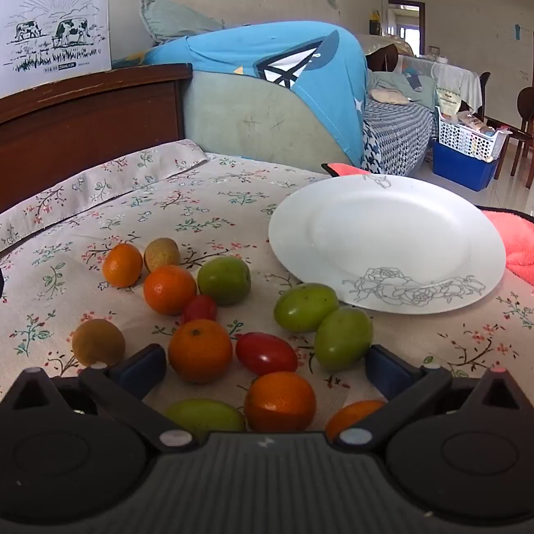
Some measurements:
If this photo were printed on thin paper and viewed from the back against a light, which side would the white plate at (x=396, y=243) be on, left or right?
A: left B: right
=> A
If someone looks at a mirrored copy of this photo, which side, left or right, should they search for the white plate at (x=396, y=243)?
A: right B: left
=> B
